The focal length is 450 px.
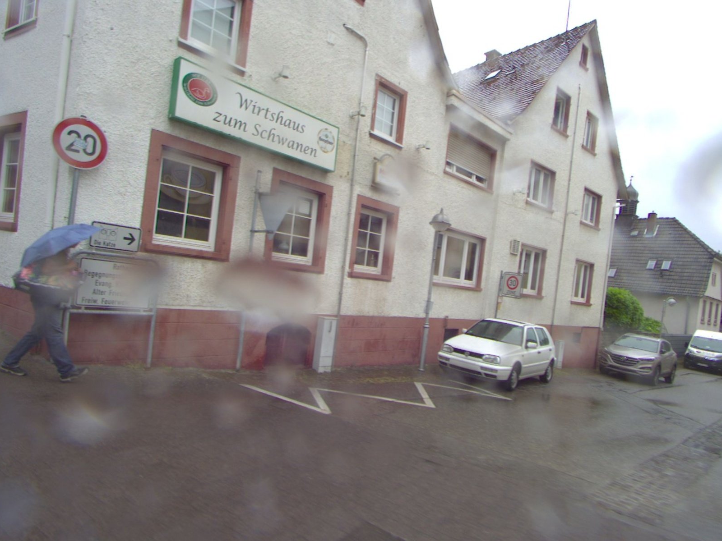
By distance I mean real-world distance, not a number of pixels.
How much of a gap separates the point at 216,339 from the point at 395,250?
4.45 meters

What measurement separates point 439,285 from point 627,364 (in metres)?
9.22

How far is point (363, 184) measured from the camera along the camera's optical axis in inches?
358

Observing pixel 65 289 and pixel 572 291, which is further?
pixel 572 291

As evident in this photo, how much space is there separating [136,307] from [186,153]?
2.22m

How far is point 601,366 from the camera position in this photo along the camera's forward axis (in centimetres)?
1639

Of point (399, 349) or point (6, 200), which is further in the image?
point (399, 349)

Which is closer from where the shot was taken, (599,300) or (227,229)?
(227,229)

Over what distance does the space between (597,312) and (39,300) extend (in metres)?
18.4

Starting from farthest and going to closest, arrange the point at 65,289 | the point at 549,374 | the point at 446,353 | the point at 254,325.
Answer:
the point at 549,374, the point at 446,353, the point at 254,325, the point at 65,289

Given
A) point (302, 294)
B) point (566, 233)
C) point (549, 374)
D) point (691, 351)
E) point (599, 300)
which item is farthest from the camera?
point (691, 351)

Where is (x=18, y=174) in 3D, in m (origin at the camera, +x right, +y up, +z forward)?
(-4.97, 1.34, 6.54)

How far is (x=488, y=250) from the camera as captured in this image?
1298cm

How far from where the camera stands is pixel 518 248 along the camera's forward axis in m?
13.7

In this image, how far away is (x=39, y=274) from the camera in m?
4.84

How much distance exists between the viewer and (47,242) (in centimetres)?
488

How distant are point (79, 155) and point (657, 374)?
17801 millimetres

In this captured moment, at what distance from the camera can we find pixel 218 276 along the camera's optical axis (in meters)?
6.96

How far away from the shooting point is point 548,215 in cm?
1481

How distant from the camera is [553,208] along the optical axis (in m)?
15.0

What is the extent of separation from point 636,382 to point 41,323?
1748cm

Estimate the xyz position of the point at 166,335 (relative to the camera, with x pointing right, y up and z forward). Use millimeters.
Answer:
(-2789, -900, 6389)

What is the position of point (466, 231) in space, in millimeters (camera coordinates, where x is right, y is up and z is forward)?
(2868, 1033, 12121)
